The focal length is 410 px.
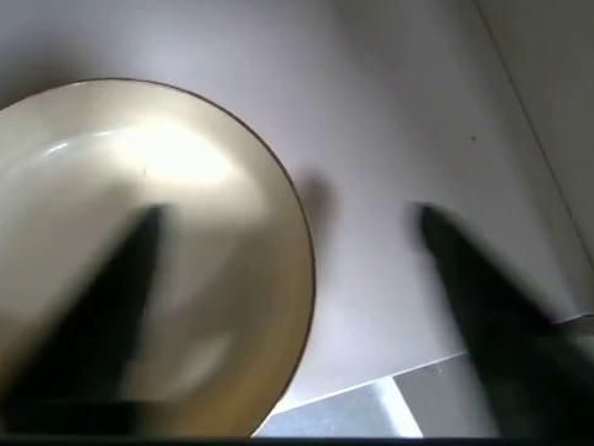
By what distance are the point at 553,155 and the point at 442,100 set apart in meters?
0.053

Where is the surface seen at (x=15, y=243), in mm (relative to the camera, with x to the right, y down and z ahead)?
(-107, 8, 146)

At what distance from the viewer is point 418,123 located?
195 mm

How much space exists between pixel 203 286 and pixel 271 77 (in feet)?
0.333

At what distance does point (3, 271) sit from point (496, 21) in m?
0.232

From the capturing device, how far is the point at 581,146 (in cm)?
17.3

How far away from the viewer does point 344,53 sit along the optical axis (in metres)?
0.194

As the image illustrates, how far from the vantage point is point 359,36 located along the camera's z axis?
194 mm

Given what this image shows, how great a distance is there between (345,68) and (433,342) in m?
0.130

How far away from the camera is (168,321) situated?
0.149 metres

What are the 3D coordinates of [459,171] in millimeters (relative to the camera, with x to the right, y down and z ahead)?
(74, -24, 194)

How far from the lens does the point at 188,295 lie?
151mm

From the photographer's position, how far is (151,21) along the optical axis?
18.3cm

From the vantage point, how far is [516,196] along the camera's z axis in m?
0.195

